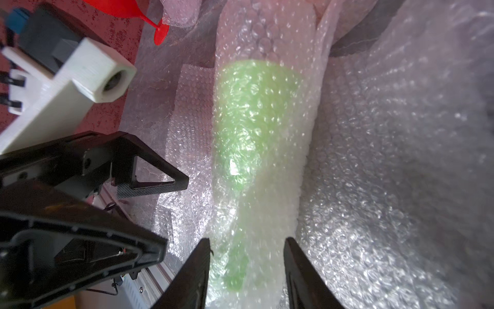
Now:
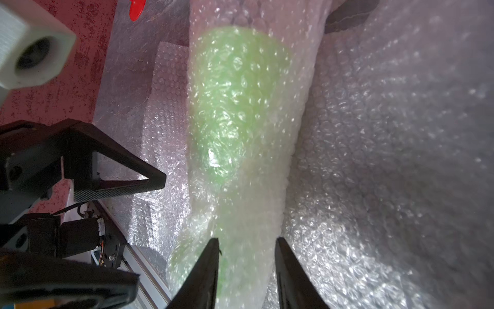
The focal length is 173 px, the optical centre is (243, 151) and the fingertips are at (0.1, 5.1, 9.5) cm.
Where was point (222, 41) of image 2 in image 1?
[242, 71]
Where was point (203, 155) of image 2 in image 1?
[225, 165]
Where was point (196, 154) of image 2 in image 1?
[220, 164]
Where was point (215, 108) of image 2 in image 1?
[236, 126]
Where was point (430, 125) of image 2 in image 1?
[429, 141]
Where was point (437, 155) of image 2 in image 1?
[438, 167]
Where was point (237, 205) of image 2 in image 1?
[254, 209]
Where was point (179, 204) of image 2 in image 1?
[199, 211]
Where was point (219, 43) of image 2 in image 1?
[240, 73]
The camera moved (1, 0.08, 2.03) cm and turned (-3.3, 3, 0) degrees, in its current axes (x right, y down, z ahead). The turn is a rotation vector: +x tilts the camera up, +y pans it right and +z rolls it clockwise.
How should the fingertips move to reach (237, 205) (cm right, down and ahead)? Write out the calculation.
Same point in image 1: (254, 209)
Lens distortion: small
With the camera's turn undone = (254, 209) rotated by (3.3, -3, 0) degrees = (245, 198)
Parallax in x = 245 - 237 = 8 px, too small to triangulate
Depth by eye ≈ 12.8 cm
Right of the camera ≈ -0.5 cm
Down from the camera ≈ 3.7 cm
Offset = (right, down, depth) - fingertips = (-0.5, 3.7, 12.8) - (0.1, 5.1, 9.5) = (-0.6, -1.4, 3.3) cm
Between the fingers? no
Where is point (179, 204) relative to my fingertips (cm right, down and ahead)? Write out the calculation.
Same point in image 1: (199, 211)
Lens distortion: small
With the camera's turn undone = (199, 211) rotated by (3.3, -3, 0) degrees = (190, 201)
Parallax in x = 190 - 179 = 11 px
Pixels from centre = 190 - 243 = -53 px
Depth = (focal length × move right - pixels from centre × move ahead) / parallax = (173 × 1 - (-53) × 2.03) / 11 = (173 - (-107.59)) / 11 = 280.59 / 11 = 25.5 cm
Right of the camera ≈ -9.4 cm
Down from the camera ≈ 7.2 cm
Offset = (right, down, depth) - fingertips = (-9.4, 7.2, 25.5) - (0.1, 5.1, 9.5) = (-9.5, 2.1, 16.0) cm
Between the fingers? no
